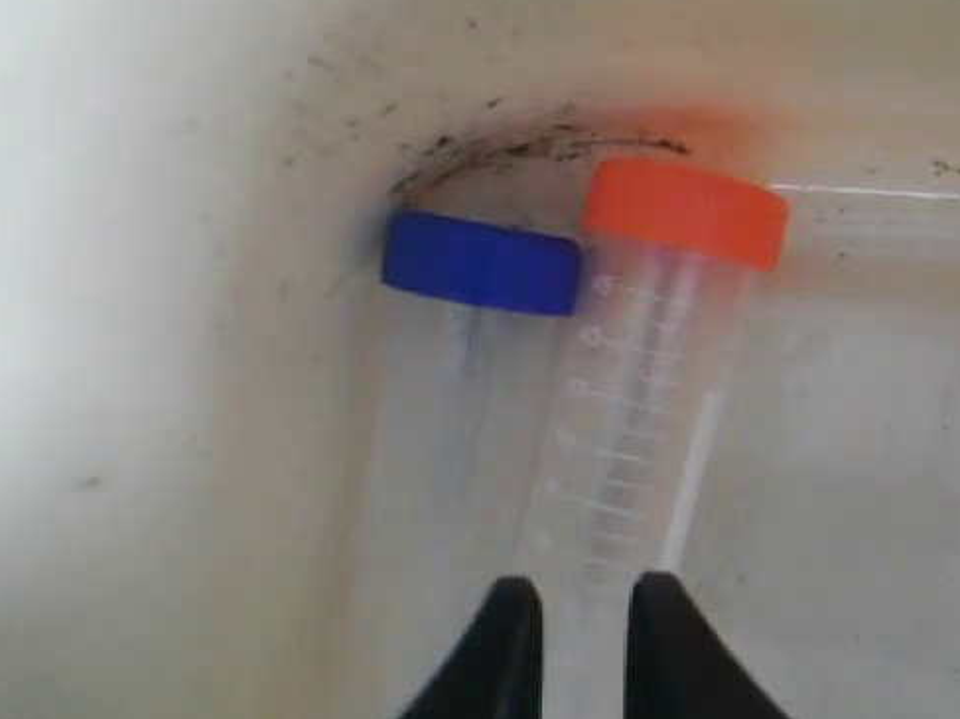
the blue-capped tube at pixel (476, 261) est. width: 1.3 in
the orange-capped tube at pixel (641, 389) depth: 7.0 in
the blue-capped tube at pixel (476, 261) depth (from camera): 6.5 in
